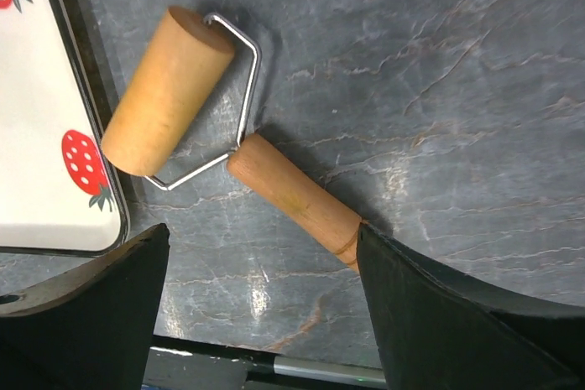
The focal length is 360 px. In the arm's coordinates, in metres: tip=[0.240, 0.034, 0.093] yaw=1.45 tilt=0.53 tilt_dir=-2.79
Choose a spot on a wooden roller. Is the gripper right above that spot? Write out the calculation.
Wooden roller: pixel (258, 165)
Going straight down, the gripper lands at: (294, 173)
Offset right in the image ≈ -0.020 m
Offset up in the image ≈ 0.004 m
Image right, in the arm's axes = (cos(yaw), sin(yaw)) = (cos(1.45), sin(1.45)) = (0.121, 0.993)
Image up, in the arm's axes = (-sin(yaw), cos(yaw)) = (-0.993, 0.121)
Move = offset right × image right + offset up × image up = -0.020 × (0.121, 0.993) + 0.004 × (-0.993, 0.121) = (-0.006, -0.019) m
Target = tip + move = (0.240, 0.034) + (-0.006, -0.019) = (0.234, 0.015) m
Length of the move = √((-0.006)² + (-0.019)²) = 0.01992 m
Lined up (within 0.02 m)? 0.01992 < 0.02, so yes
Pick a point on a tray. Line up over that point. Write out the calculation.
Tray: pixel (17, 192)
Going straight down, the gripper lands at: (294, 173)
Offset right in the image ≈ -0.236 m
Offset up in the image ≈ -0.047 m
Image right, in the arm's axes = (cos(yaw), sin(yaw)) = (cos(1.45), sin(1.45)) = (0.121, 0.993)
Image up, in the arm's axes = (-sin(yaw), cos(yaw)) = (-0.993, 0.121)
Move = offset right × image right + offset up × image up = -0.236 × (0.121, 0.993) + (-0.047) × (-0.993, 0.121) = (0.018, -0.240) m
Target = tip + move = (0.240, 0.034) + (0.018, -0.240) = (0.258, -0.206) m
Length of the move = √(0.018² + (-0.240)²) = 0.241 m
Lined up before the move (within 0.02 m)? 0.241 ≥ 0.02, so no
